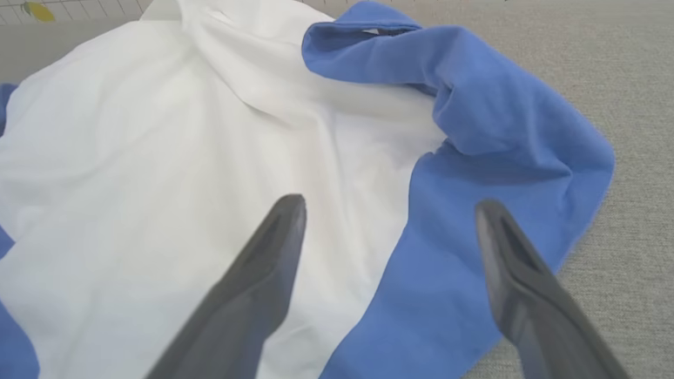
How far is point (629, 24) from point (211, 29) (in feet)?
1.109

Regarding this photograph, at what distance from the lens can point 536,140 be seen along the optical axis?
203mm

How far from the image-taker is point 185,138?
0.939ft

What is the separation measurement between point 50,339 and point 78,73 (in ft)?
0.623

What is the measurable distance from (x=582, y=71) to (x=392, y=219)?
0.194 m

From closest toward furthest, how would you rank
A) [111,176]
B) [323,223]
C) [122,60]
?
[323,223] → [111,176] → [122,60]

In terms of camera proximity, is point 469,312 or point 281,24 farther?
point 281,24

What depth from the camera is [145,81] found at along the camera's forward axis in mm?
314

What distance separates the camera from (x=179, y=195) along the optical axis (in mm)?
257

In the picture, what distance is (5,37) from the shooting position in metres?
0.482

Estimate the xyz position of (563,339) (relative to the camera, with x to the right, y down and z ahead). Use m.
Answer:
(0.038, 0.025, 0.069)

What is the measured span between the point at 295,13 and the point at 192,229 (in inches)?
8.02

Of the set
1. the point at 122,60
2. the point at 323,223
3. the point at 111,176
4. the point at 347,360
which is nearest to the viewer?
the point at 347,360

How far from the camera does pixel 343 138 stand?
0.864ft

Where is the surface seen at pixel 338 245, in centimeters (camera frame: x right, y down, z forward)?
(0.2, 2.8, 21.4)

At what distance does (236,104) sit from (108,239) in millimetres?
111

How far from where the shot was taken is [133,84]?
1.028ft

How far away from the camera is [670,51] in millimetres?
301

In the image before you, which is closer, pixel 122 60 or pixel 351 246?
pixel 351 246

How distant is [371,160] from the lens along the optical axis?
9.82 inches

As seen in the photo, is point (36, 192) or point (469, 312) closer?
point (469, 312)

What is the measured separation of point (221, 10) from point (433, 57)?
0.665ft

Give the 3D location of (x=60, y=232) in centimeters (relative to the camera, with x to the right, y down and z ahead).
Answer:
(-14.9, 2.3, 24.6)
